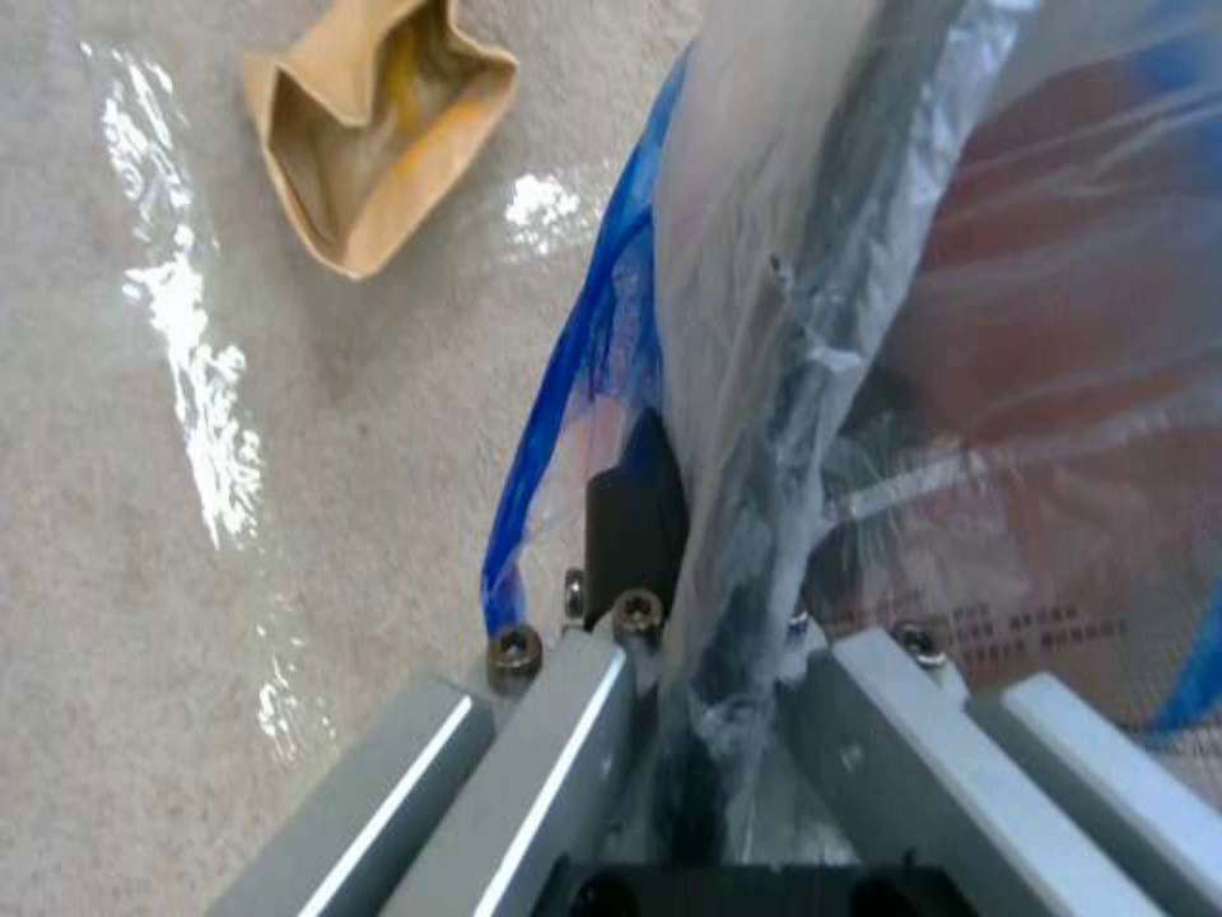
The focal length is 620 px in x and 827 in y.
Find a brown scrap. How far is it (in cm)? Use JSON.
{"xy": [368, 133], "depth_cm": 38.5}
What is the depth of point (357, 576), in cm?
42.3
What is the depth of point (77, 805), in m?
0.376
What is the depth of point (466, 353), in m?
0.439
